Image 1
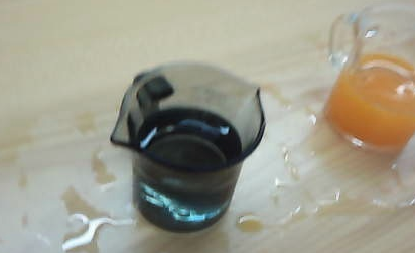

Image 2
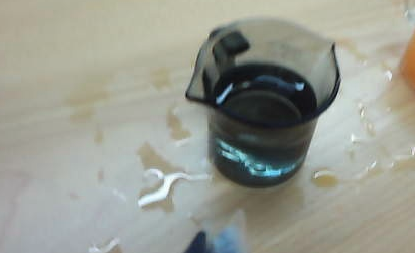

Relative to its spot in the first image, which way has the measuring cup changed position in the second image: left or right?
right

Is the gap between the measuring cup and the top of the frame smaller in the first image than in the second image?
no

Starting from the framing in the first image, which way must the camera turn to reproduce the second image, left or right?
left

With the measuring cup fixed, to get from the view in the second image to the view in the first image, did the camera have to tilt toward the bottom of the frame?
no

